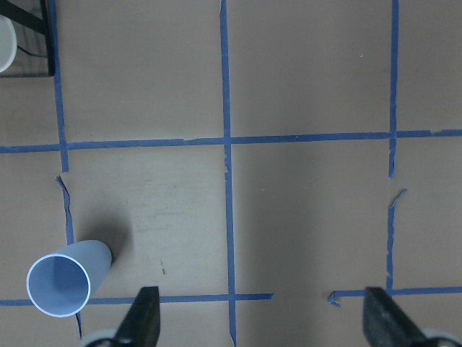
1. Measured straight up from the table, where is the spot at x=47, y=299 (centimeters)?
It's 8.6 cm up.
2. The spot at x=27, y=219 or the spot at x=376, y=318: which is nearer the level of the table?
The spot at x=27, y=219 is lower.
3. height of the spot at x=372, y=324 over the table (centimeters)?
It's 37.5 cm up.
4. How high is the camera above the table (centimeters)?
It's 49.1 cm up.
